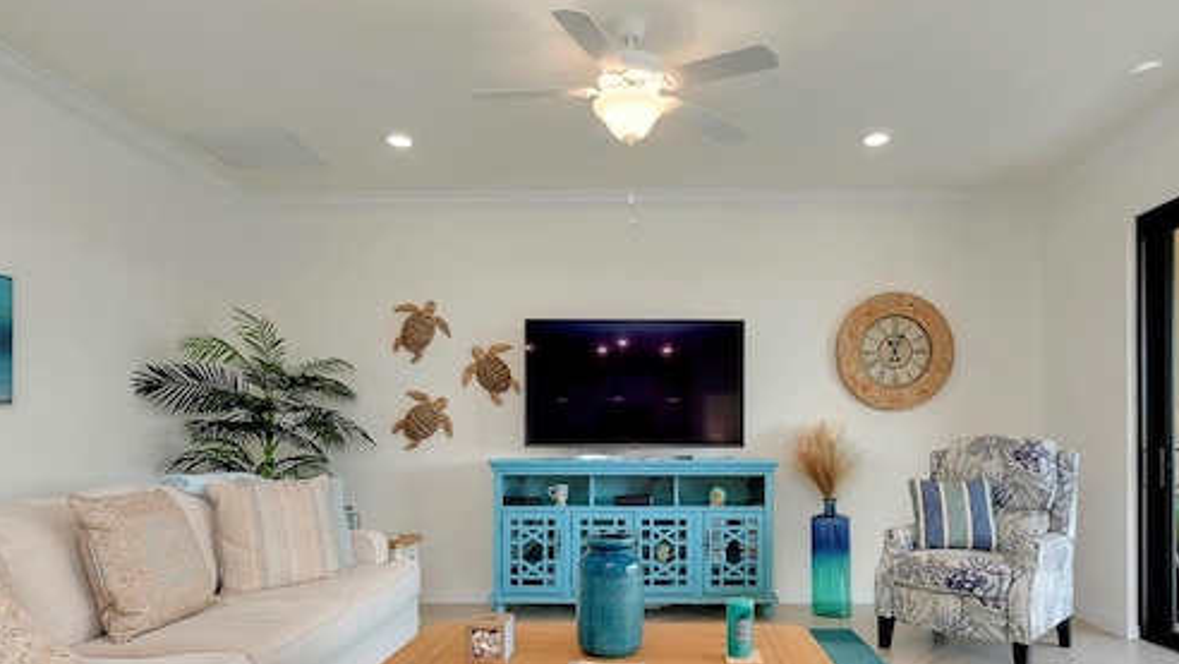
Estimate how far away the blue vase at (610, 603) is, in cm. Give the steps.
Edge pixels: (610, 532), (609, 658)
True size: about 34.1 cm
Size in pixels = sqrt((610 - 609)^2 + (658 - 532)^2) = 126 px
Focal length: about 680 px
Depth = focal length * true size / size in pixels = 680 * 34.1 / 126 = 184.0 cm
